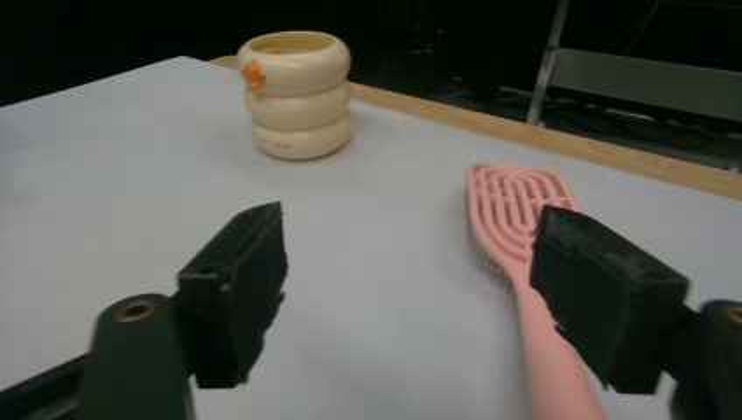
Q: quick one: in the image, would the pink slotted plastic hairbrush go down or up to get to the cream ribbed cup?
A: Up.
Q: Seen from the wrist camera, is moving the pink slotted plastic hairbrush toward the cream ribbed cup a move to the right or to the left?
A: Left.
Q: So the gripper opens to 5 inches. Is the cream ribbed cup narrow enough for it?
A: Yes.
